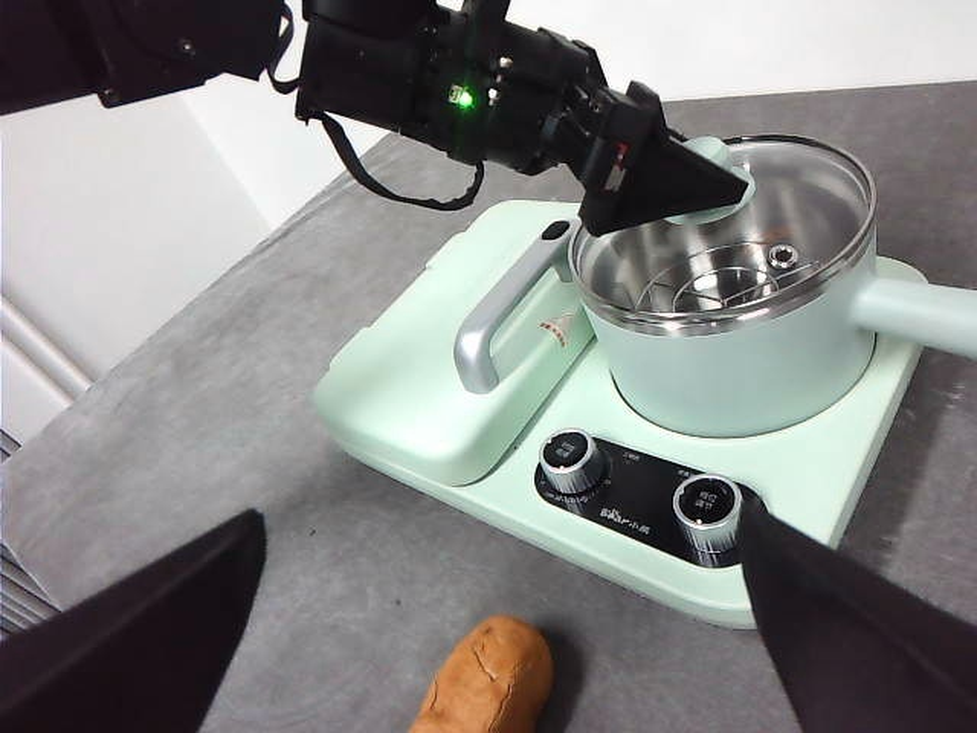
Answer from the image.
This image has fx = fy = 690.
To be in line with the chrome handle at (547, 252), the fingertips should slide 0.030 m to the right.
The sideways and vertical offset from the gripper's axis to the potato at (490, 687) is 0.005 m to the left and 0.197 m down.
Seen from the wrist camera, the knob at (571, 458) is offset from the fingertips by 0.039 m to the right.
